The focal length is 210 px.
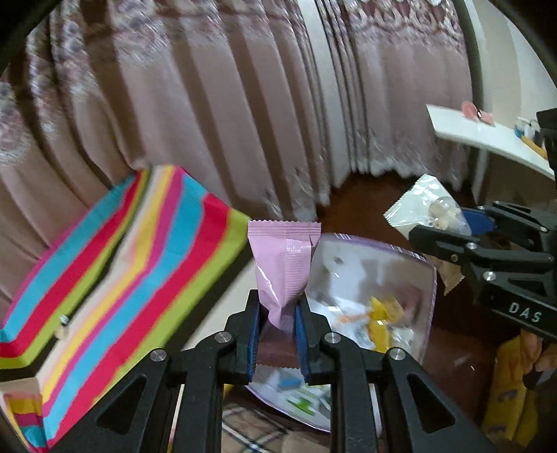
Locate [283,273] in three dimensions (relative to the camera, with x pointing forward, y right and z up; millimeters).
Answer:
(100, 4, -16)

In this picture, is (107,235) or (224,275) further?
(107,235)

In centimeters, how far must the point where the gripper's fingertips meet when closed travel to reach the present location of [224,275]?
23.9

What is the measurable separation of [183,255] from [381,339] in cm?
39.6

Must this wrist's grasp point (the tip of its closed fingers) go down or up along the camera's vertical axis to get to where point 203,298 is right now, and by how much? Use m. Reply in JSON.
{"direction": "down", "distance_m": 0.061}

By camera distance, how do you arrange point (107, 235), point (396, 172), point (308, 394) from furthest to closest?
point (396, 172) → point (107, 235) → point (308, 394)

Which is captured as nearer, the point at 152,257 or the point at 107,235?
the point at 152,257

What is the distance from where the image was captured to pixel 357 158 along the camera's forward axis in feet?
4.747

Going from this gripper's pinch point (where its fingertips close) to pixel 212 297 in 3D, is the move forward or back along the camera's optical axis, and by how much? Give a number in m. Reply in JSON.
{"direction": "forward", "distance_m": 0.194}

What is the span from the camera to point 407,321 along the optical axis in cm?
32.4

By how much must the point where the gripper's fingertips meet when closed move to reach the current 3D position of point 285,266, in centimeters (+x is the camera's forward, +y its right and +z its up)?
(-3.0, 0.5, 2.2)

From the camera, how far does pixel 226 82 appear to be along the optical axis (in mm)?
552

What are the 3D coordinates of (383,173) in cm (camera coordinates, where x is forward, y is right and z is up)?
(154.2, 88.1, 54.0)

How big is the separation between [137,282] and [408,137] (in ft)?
5.266

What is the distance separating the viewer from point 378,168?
142.3 centimetres

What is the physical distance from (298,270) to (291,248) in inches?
0.43

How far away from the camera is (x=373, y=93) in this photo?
3.321 feet

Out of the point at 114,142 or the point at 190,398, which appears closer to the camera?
the point at 190,398

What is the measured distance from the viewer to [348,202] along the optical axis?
1375 mm

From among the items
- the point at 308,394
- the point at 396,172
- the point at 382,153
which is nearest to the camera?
the point at 308,394

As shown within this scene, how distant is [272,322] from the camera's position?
3.98 inches

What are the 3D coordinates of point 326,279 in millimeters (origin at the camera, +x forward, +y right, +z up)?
(458, 111, -87)

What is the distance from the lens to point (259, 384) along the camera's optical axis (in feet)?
0.953

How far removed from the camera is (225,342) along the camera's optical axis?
7.4 centimetres

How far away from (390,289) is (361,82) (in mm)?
1280

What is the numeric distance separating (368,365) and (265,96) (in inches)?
35.07

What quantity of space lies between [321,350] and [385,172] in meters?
1.823
